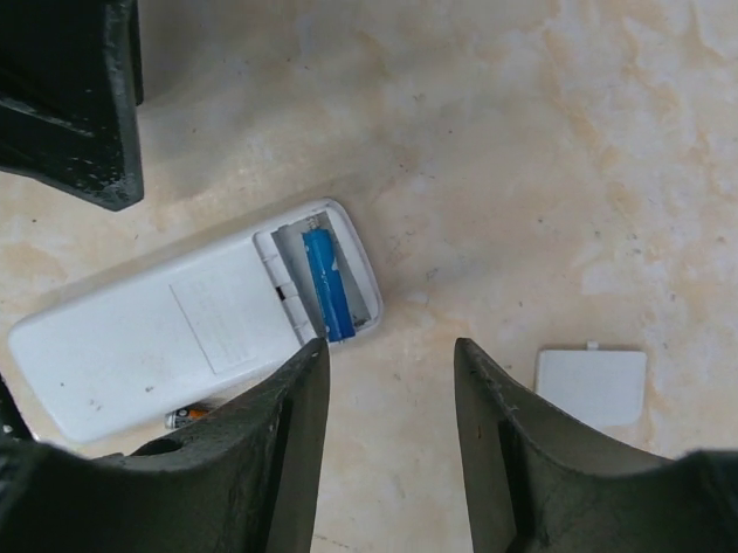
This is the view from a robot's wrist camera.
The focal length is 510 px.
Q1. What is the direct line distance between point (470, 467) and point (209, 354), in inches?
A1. 5 inches

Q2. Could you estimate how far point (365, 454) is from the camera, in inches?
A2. 9 inches

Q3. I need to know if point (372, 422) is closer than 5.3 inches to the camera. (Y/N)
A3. N

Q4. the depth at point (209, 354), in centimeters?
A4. 19 centimeters

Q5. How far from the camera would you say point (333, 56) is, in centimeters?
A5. 19 centimeters

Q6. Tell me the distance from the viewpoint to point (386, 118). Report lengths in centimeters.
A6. 19 centimeters

